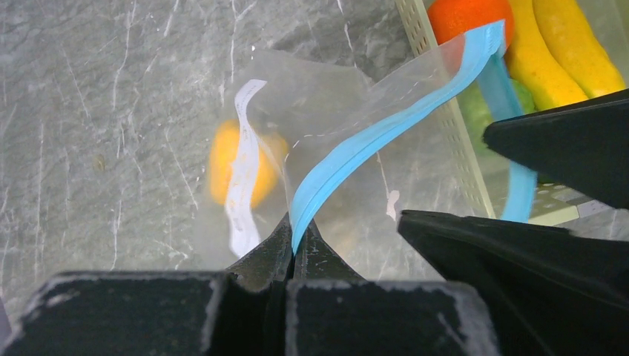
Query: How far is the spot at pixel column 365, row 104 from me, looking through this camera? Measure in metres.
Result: 0.338
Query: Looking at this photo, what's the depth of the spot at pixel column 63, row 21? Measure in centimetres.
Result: 36.3
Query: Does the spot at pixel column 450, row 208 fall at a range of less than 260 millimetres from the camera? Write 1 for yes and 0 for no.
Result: 0
